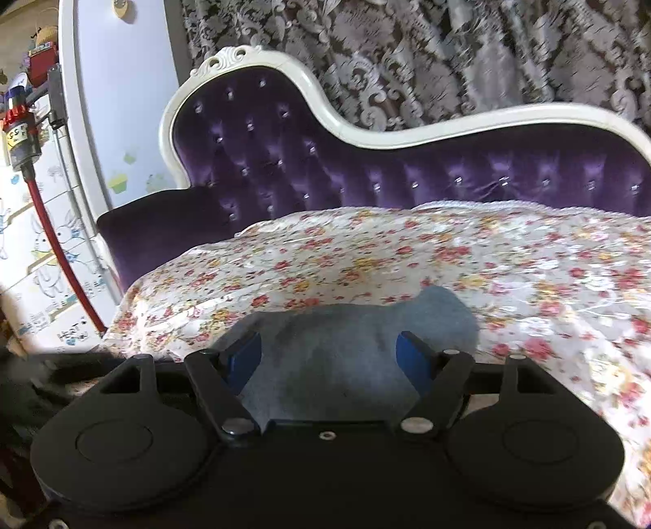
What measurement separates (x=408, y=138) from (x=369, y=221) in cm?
21.8

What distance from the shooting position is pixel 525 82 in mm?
380

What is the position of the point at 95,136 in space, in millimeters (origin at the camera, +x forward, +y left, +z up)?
(649, 695, 395)

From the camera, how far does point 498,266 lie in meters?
0.307

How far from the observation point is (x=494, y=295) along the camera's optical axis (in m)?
0.262

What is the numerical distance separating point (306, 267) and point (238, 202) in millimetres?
423

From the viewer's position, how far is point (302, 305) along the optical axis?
0.336 metres

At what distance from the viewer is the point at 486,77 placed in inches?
16.93

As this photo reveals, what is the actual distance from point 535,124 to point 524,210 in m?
0.170

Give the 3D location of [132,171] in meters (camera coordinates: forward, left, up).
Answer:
(0.755, 0.595, 0.295)

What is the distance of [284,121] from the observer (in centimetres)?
68.6

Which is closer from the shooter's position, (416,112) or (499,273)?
(499,273)

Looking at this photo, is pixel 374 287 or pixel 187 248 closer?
pixel 374 287

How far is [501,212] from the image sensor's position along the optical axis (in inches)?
17.27

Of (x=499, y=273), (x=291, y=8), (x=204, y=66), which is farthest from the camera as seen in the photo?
(x=204, y=66)

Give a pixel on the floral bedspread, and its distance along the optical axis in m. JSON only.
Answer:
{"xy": [509, 261], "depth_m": 0.311}

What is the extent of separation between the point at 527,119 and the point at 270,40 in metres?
0.704

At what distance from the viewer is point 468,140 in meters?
0.498
